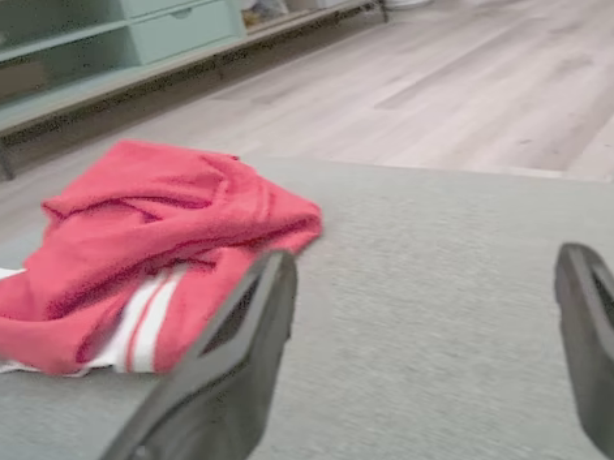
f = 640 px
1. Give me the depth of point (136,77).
Around 218.9 centimeters.
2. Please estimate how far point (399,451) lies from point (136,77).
Somewhere around 211.4 centimeters.
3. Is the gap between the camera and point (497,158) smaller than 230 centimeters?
yes
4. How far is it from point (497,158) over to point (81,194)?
Approximately 114.5 centimeters.
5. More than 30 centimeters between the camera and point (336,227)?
yes
